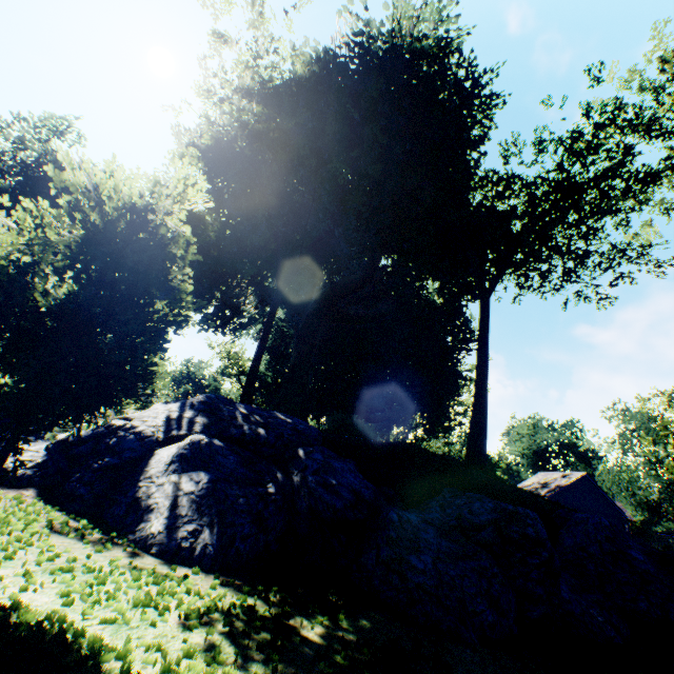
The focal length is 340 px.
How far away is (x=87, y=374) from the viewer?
3.91 metres

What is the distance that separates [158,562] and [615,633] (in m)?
9.46

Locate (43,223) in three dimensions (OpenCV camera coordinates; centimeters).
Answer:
(-349, -135, 401)

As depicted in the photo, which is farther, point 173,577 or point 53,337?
point 173,577

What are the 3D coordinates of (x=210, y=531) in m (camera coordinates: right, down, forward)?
(-2.08, 3.18, 5.51)

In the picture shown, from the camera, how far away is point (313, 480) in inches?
277

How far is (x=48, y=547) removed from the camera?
4.36 metres

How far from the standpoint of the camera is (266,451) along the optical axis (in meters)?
7.77

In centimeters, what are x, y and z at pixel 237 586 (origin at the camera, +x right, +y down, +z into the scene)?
(-143, 357, 484)

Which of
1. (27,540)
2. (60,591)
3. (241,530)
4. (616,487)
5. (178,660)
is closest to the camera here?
(178,660)

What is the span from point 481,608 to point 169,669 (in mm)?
5051

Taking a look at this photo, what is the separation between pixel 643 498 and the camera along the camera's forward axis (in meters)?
68.4

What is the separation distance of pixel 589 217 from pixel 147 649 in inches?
689

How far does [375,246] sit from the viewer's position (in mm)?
24703

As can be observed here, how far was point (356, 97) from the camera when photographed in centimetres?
2069

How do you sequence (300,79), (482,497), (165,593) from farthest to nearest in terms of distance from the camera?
(300,79) > (482,497) > (165,593)

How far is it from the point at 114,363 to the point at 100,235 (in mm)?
1605

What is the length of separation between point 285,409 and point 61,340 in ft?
67.1

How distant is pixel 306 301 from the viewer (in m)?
28.7

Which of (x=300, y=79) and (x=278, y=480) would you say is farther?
(x=300, y=79)

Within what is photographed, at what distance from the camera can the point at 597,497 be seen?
46812mm

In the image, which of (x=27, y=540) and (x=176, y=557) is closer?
(x=27, y=540)

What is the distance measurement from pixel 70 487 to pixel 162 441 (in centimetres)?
174
